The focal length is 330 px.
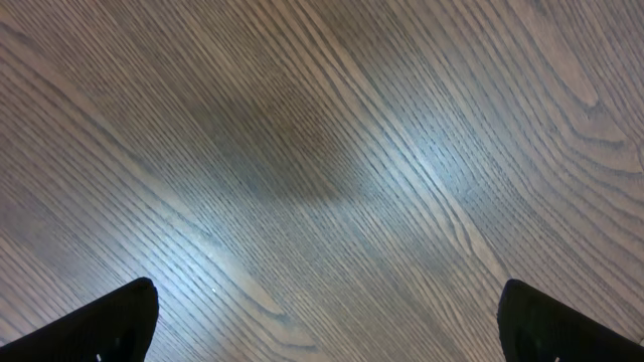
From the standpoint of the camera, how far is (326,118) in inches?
9.08

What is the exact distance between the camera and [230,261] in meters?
0.253

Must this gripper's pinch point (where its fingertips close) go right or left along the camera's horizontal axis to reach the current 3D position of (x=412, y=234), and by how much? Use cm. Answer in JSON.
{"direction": "right", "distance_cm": 6.9}

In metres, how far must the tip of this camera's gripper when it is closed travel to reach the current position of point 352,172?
0.151

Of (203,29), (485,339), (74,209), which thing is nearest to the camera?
(203,29)

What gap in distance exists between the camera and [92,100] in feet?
0.740

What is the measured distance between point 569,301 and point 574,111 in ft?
0.507

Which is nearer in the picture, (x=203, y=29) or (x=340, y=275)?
(x=203, y=29)

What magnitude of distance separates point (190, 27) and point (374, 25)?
0.404 ft

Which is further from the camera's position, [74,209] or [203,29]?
[74,209]

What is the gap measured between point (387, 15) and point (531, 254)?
212 mm

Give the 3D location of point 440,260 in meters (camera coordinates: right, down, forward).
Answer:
(0.091, 0.062, 0.256)

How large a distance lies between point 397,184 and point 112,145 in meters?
0.209

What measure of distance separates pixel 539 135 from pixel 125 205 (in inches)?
12.20

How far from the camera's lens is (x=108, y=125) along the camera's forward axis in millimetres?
230

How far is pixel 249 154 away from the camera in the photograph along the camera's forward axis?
9.27 inches

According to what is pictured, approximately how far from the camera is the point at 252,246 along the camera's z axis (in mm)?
251

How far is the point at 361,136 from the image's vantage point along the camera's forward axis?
23.4 cm

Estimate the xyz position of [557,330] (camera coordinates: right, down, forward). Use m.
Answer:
(0.049, 0.031, 0.068)

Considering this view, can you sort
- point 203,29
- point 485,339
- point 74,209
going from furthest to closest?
point 485,339
point 74,209
point 203,29

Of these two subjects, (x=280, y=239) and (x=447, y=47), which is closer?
(x=447, y=47)

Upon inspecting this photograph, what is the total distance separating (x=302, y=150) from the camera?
0.772ft

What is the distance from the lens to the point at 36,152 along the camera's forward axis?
0.765 ft

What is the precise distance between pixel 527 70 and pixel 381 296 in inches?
7.78

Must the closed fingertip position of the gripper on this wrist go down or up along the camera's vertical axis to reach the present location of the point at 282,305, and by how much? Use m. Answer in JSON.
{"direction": "down", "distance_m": 0.065}

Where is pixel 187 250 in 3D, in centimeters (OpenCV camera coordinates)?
(-10.5, 5.3, 25.1)

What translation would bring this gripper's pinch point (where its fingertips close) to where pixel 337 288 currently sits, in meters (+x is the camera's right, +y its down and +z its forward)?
(0.012, 0.051, 0.165)
